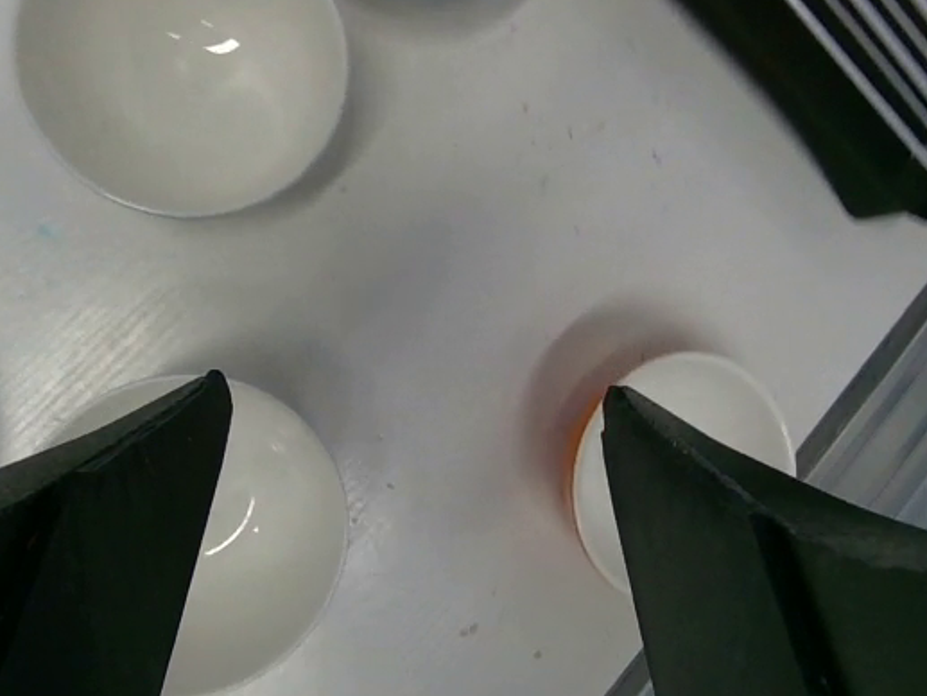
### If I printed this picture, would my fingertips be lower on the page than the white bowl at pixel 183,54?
Yes.

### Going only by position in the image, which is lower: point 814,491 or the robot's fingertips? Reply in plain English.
In the image, point 814,491 appears lower than the robot's fingertips.

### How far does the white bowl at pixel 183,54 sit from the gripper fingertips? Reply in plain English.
Straight-line range from the fingertips to the white bowl at pixel 183,54: 21.2 centimeters.

